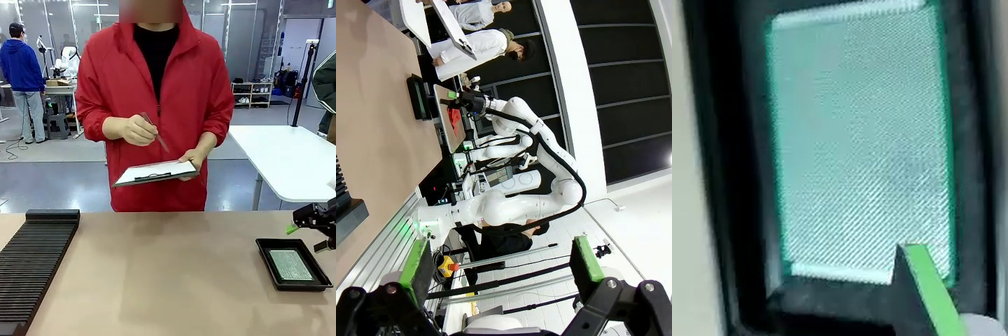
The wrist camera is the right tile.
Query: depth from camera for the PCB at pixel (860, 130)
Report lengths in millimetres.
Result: 225 mm
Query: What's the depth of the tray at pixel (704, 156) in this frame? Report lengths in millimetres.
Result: 243 mm
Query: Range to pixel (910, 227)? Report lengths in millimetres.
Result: 226 mm
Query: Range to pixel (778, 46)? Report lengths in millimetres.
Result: 227 mm
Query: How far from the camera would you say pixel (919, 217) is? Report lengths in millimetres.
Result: 223 mm
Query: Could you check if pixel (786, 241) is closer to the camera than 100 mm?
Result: no
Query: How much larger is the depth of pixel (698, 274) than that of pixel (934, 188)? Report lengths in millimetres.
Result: 78 mm
